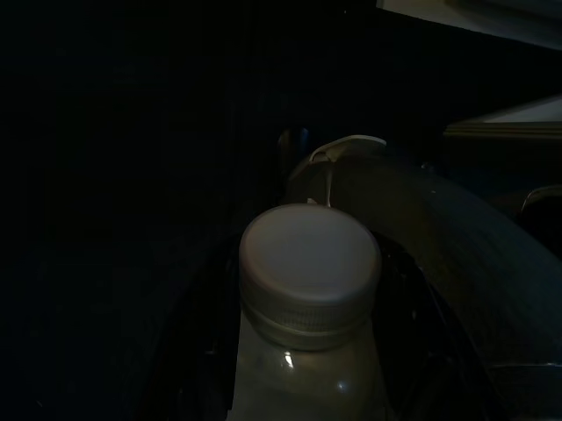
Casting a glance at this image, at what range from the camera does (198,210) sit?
1.724 ft

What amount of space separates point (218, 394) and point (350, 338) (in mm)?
33

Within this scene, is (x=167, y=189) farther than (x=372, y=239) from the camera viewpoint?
Yes

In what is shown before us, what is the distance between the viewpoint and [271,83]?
0.518 metres

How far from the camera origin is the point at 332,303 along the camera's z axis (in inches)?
3.10

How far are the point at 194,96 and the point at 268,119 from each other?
109 mm

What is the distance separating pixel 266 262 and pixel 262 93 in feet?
1.539

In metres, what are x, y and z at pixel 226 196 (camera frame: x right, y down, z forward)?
(-0.085, -0.018, 0.531)

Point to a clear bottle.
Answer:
(307, 299)

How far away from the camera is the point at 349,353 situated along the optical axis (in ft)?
0.291

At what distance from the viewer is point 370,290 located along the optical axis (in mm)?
83

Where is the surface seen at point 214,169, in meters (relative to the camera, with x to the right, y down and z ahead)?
(-0.102, -0.057, 0.524)

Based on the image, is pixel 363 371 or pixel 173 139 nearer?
pixel 363 371

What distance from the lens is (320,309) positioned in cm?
7.9

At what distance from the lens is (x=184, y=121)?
510mm

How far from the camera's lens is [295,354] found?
89mm

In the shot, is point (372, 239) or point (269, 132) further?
point (269, 132)

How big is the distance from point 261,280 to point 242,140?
460 millimetres
